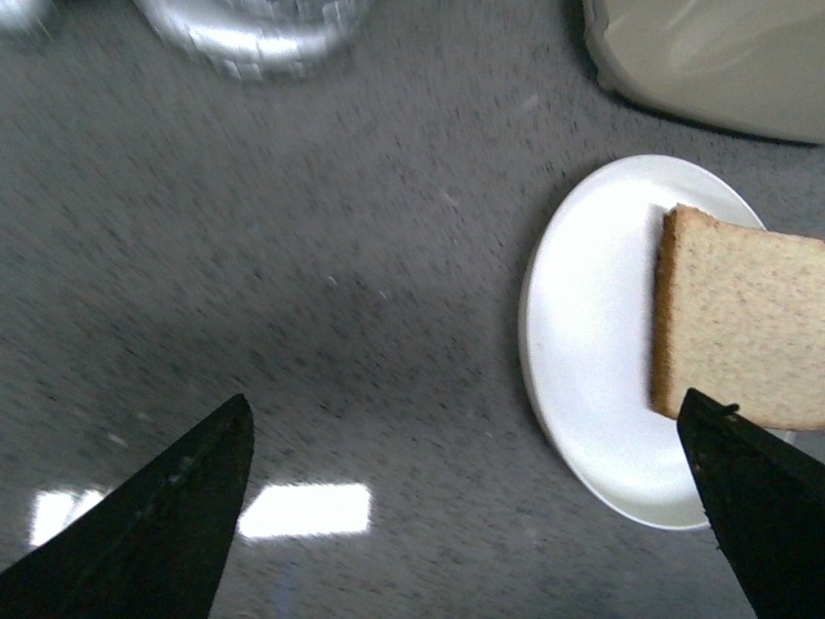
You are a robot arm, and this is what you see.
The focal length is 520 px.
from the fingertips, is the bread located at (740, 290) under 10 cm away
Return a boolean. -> False
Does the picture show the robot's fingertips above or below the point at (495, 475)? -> Above
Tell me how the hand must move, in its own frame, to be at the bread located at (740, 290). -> Right by 15.9 cm, down by 5.3 cm, forward by 15.5 cm
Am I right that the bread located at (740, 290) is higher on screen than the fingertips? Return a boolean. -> True
